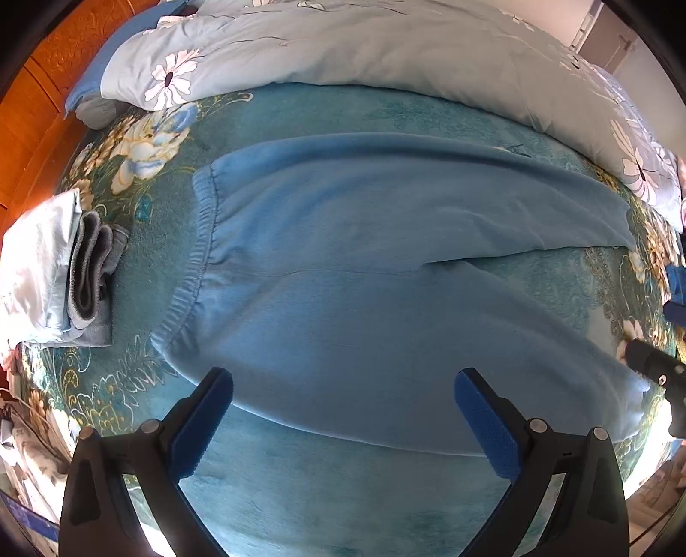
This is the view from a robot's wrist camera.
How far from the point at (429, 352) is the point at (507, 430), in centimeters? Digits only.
15.3
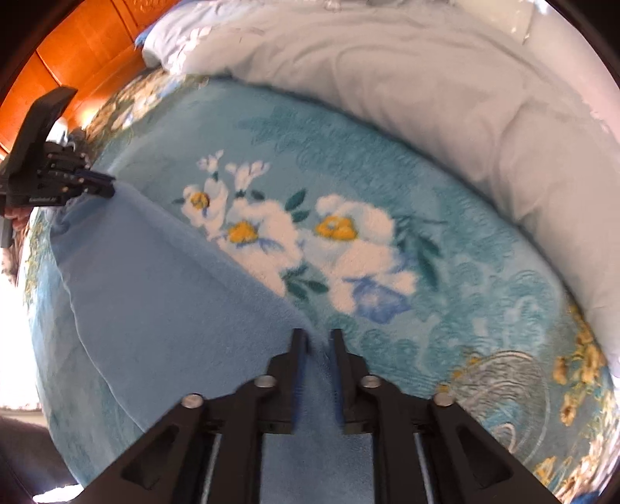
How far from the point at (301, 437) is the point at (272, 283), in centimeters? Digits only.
10.9
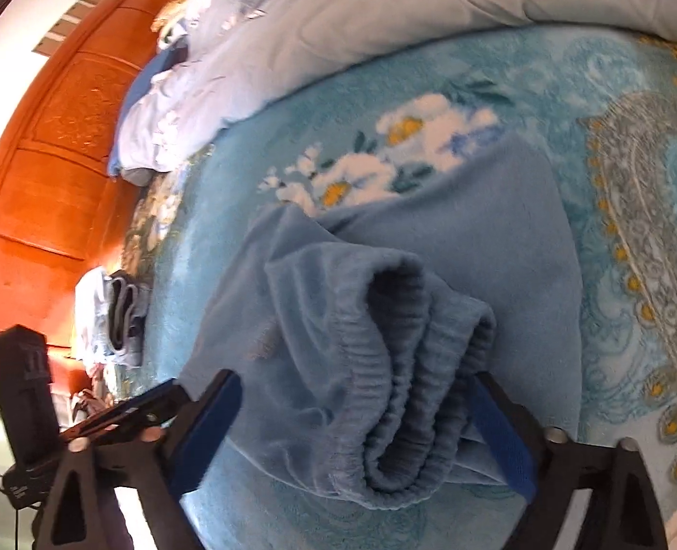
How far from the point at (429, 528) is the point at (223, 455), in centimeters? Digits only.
21.0
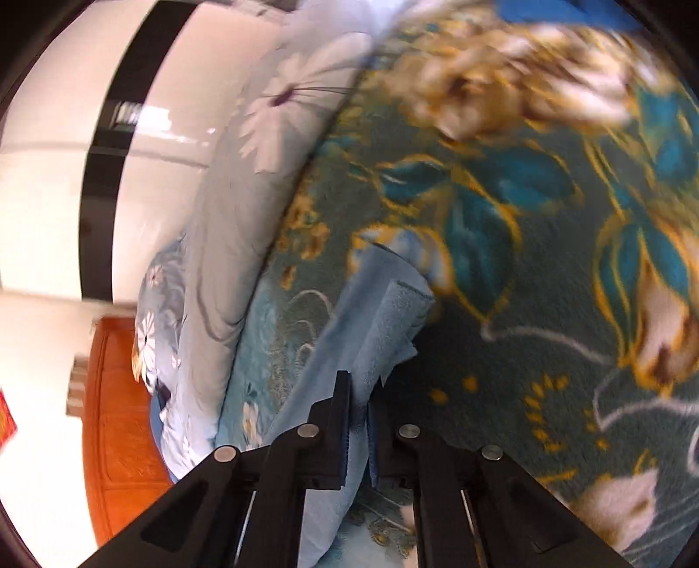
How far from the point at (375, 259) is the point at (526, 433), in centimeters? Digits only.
11.9
